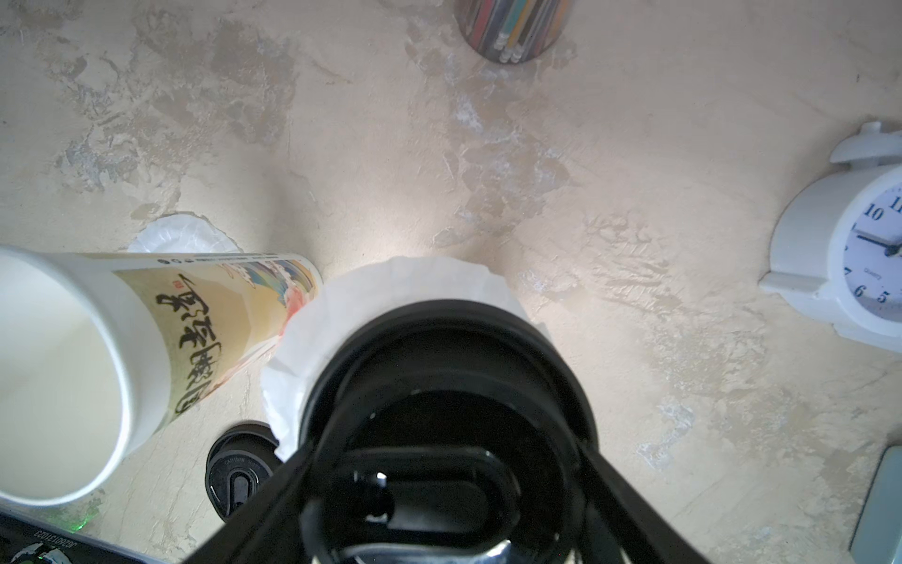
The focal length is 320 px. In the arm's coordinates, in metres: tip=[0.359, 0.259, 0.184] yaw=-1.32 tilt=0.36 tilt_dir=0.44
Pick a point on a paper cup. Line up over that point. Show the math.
Paper cup: at (196, 336)
Spot straight below the gripper: (447, 460)
Error right in the image ≈ -0.112 m
Error up in the image ≈ 0.022 m
Image right, in the arm's axes = (cos(yaw), sin(yaw)) = (cos(-1.32), sin(-1.32)) = (0.248, -0.969)
Image up, in the arm's axes = (-sin(yaw), cos(yaw)) = (0.969, 0.248)
Move = error right * image right + error up * image up = -0.112 * (0.248, -0.969) + 0.022 * (0.969, 0.248) = (-0.006, 0.114) m
Goal = tip + move = (0.359, 0.259) + (-0.006, 0.114) = (0.353, 0.373) m
Distance to move = sqrt((-0.006)^2 + 0.114^2) = 0.114 m
Lined up before moving (within 0.02 m)? 0.114 >= 0.02, so no
